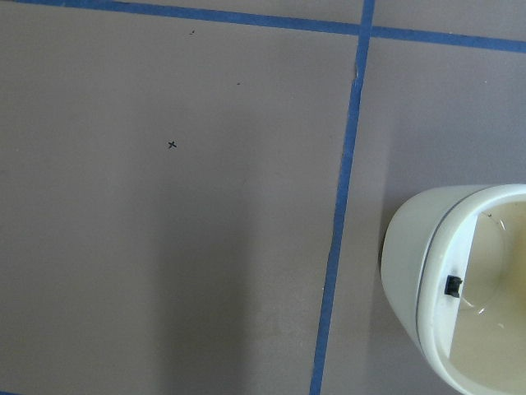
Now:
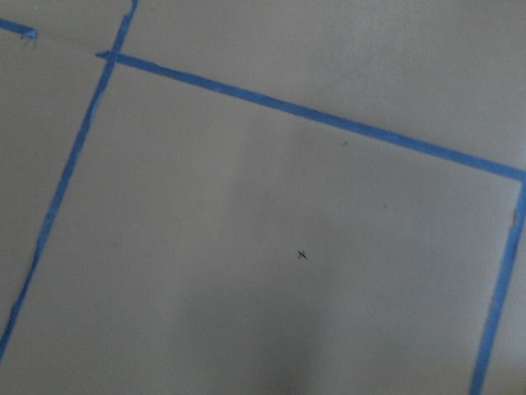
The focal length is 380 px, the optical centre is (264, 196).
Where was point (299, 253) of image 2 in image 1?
[169, 143]
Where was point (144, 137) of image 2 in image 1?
[6, 66]
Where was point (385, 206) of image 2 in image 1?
[238, 84]
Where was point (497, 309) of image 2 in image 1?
[349, 156]
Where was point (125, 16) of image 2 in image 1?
out of view
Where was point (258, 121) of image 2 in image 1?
[108, 27]
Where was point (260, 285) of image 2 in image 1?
[142, 179]
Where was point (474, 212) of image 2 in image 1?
[318, 73]
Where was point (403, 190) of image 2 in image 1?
[252, 66]
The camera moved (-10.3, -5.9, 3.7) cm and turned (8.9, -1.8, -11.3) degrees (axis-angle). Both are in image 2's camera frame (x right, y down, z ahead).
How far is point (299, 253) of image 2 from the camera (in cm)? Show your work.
In image 1: (169, 143)
Lens distortion: small
With the camera's turn undone = (169, 143) rotated by (-8.9, 1.8, 11.3) degrees = (189, 186)
Disparity in x = 189 - 299 = -110 px
Pixels from centre = 189 - 264 = -75 px
Depth = (focal length × move right - pixels from centre × move ahead) / disparity = (380 × (-10.3) - (-75) × 3.7) / (-110) = (-3914 - (-277.5)) / (-110) = -3636.5 / (-110) = 33.1 cm
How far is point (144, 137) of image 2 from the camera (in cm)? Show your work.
In image 1: (6, 66)
Lens distortion: small
With the camera's turn undone = (6, 66) rotated by (-8.9, 1.8, 11.3) degrees = (57, 88)
Disparity in x = 57 - 144 = -87 px
Pixels from centre = 57 - 264 = -207 px
Depth = (focal length × move right - pixels from centre × move ahead) / disparity = (380 × (-10.3) - (-207) × 3.7) / (-87) = (-3914 - (-765.9)) / (-87) = -3148.1 / (-87) = 36.2 cm
